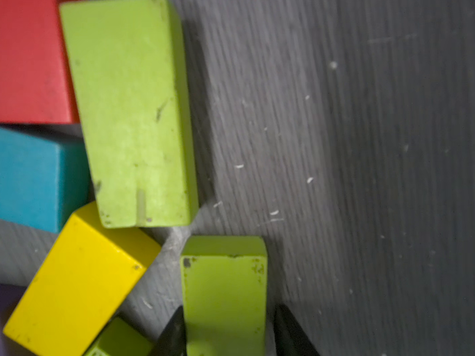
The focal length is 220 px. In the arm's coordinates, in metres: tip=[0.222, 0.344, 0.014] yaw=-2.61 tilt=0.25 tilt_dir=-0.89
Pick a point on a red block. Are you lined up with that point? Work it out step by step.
Red block: pixel (8, 18)
Spot straight below the gripper: (238, 315)
Error right in the image ≈ -0.062 m
Error up in the image ≈ 0.098 m
Image right, in the arm's axes = (cos(yaw), sin(yaw)) = (cos(-2.61), sin(-2.61)) = (-0.862, -0.507)
Image up, in the arm's axes = (-sin(yaw), cos(yaw)) = (0.507, -0.862)
Move = error right × image right + error up × image up = -0.062 × (-0.862, -0.507) + 0.098 × (0.507, -0.862) = (0.103, -0.053) m
Target = tip + move = (0.222, 0.344) + (0.103, -0.053) = (0.325, 0.291) m
Distance to move = √(0.103² + (-0.053)²) = 0.116 m
Lined up (within 0.02 m)? 0.116 ≥ 0.02, so no
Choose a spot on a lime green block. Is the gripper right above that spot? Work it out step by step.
Lime green block: pixel (124, 34)
Spot straight below the gripper: (238, 315)
Error right in the image ≈ -0.030 m
Error up in the image ≈ 0.093 m
Image right, in the arm's axes = (cos(yaw), sin(yaw)) = (cos(-2.61), sin(-2.61)) = (-0.862, -0.507)
Image up, in the arm's axes = (-sin(yaw), cos(yaw)) = (0.507, -0.862)
Move = error right × image right + error up × image up = -0.030 × (-0.862, -0.507) + 0.093 × (0.507, -0.862) = (0.073, -0.065) m
Target = tip + move = (0.222, 0.344) + (0.073, -0.065) = (0.295, 0.279) m
Distance to move = √(0.073² + (-0.065)²) = 0.098 m
Lined up (within 0.02 m)? 0.098 ≥ 0.02, so no
